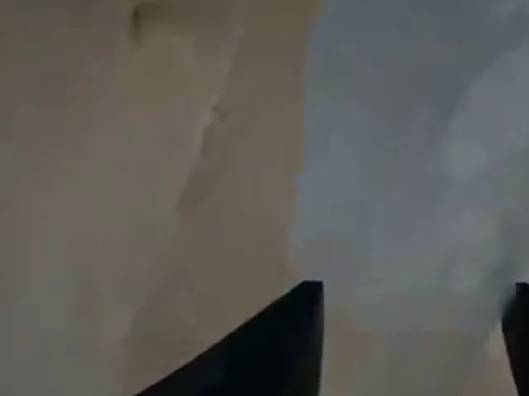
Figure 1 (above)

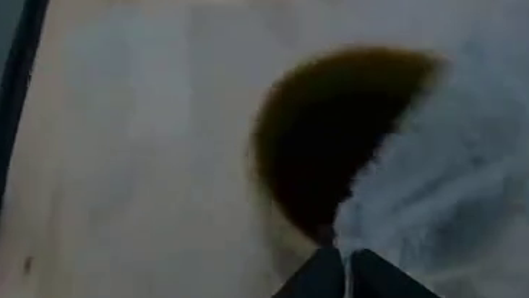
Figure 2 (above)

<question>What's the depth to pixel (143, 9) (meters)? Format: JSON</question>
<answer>{"result_m": 0.43}</answer>
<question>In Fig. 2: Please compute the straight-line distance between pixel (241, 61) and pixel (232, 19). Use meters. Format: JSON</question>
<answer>{"result_m": 0.06}</answer>
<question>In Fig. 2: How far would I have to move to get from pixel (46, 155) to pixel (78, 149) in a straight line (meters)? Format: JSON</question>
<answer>{"result_m": 0.02}</answer>
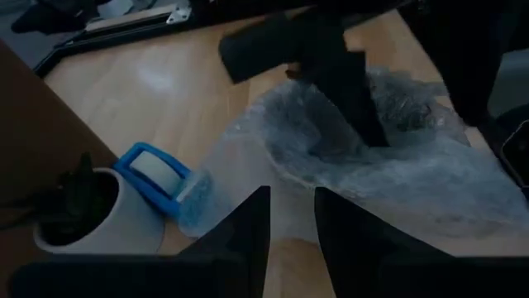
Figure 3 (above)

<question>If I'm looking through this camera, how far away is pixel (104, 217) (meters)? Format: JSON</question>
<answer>{"result_m": 0.22}</answer>
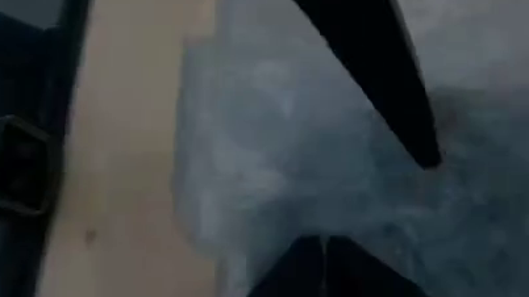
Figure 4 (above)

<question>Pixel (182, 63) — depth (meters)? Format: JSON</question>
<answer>{"result_m": 0.27}</answer>
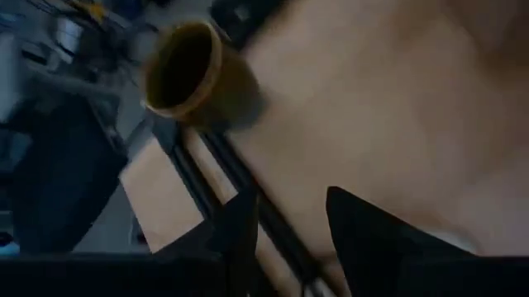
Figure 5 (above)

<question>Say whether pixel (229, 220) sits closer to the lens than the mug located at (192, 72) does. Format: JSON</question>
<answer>{"result": true}</answer>
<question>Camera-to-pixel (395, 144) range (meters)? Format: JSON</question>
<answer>{"result_m": 0.25}</answer>
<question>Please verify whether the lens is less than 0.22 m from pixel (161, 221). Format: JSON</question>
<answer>{"result": false}</answer>
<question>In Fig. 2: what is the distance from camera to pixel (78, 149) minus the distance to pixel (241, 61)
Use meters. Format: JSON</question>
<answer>{"result_m": -0.05}</answer>
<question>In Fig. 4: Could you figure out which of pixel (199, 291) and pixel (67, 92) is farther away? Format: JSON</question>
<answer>{"result": "pixel (67, 92)"}</answer>
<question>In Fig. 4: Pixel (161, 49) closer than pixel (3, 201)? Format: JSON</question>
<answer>{"result": false}</answer>
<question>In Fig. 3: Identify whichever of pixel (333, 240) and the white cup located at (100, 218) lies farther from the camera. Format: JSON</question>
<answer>{"result": "white cup located at (100, 218)"}</answer>
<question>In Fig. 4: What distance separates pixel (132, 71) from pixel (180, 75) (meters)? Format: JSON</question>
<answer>{"result_m": 0.03}</answer>
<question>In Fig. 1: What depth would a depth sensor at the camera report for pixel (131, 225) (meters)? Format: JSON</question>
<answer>{"result_m": 0.20}</answer>
